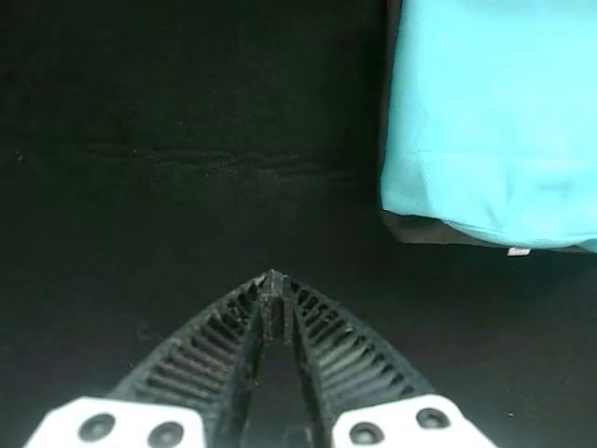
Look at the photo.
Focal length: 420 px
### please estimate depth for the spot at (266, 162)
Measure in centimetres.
28.7 centimeters.

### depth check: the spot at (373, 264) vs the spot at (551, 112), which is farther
The spot at (373, 264).

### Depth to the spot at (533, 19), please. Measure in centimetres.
23.8 centimeters.

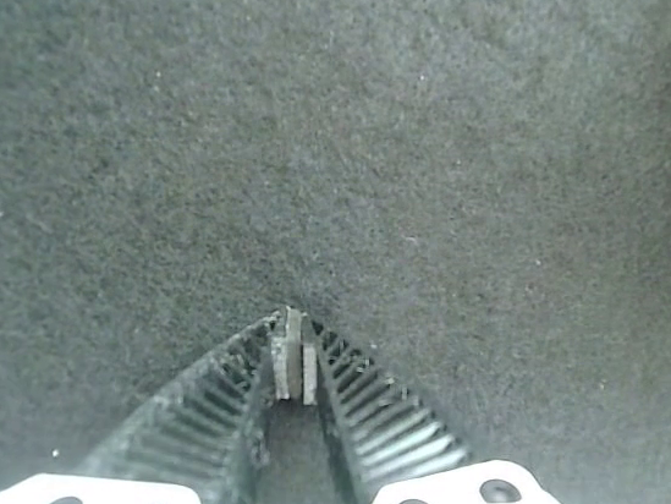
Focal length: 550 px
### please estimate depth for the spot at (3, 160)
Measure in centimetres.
11.7 centimeters.

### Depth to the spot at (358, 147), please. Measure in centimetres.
12.6 centimeters.

